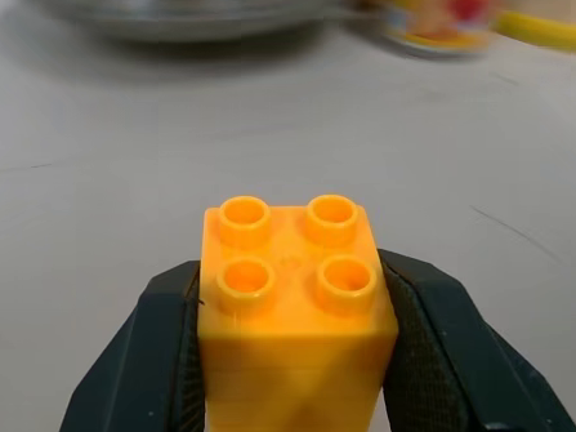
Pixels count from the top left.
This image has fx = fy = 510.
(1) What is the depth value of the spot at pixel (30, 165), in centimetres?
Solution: Approximately 20 cm.
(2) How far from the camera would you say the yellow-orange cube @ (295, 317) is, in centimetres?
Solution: Depth: 8 cm.
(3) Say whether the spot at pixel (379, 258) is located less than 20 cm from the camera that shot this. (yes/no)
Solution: yes
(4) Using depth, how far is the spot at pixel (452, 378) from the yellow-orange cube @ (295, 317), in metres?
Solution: It's about 0.03 m.
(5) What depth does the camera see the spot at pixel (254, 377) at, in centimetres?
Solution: Looks like 9 cm.
